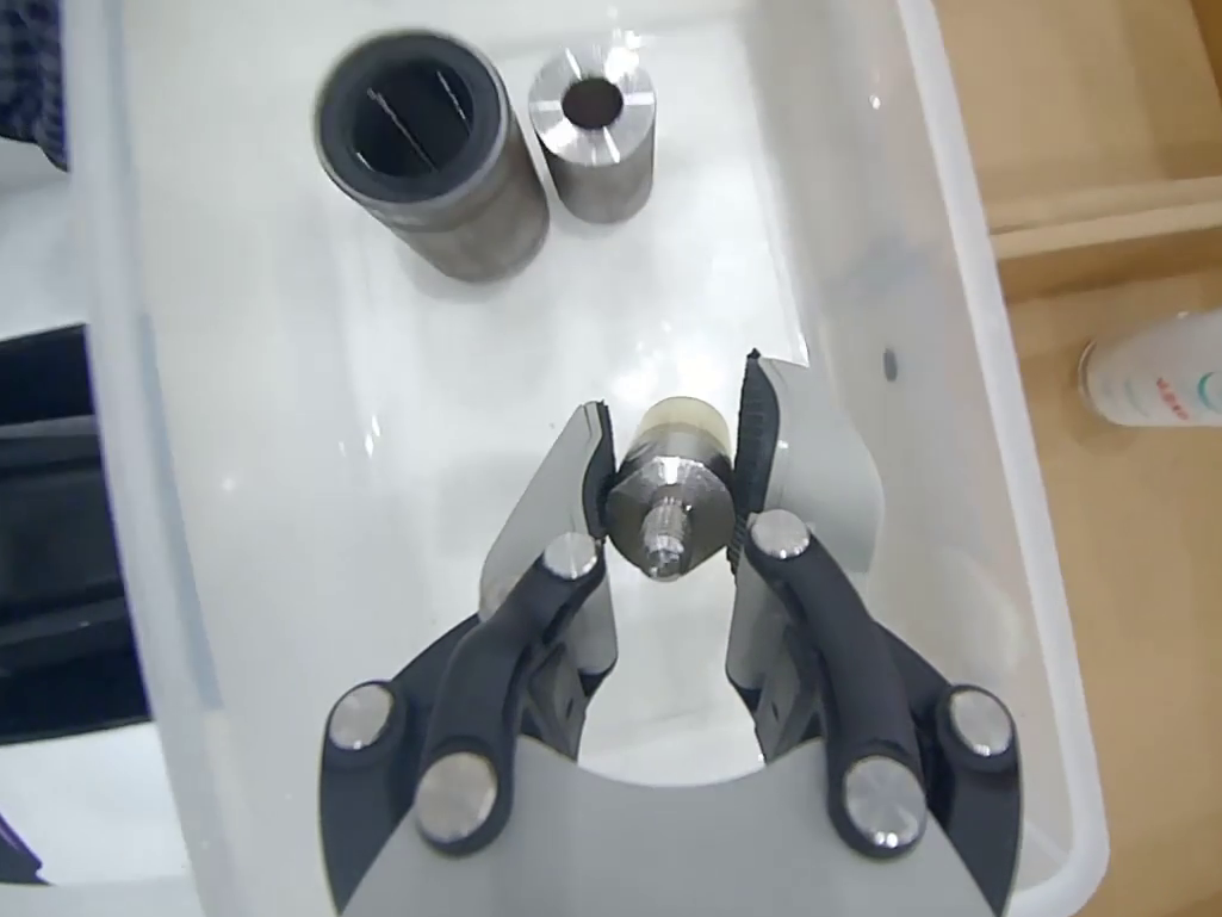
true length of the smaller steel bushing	56 mm
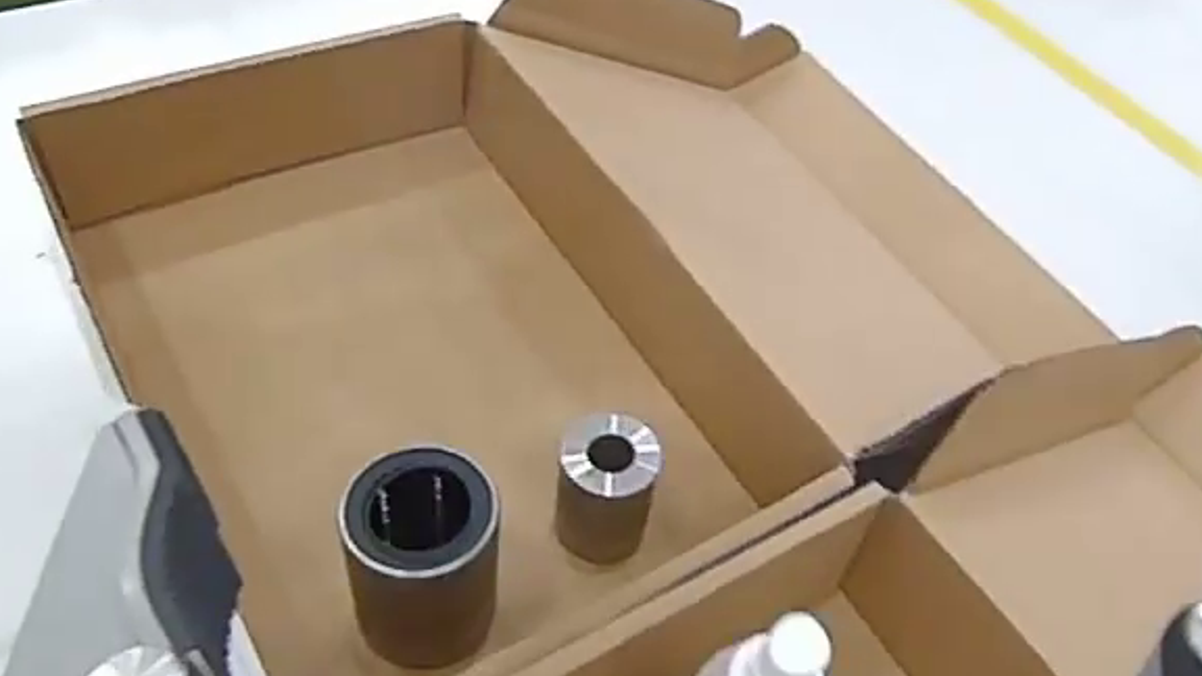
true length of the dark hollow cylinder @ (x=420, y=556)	81 mm
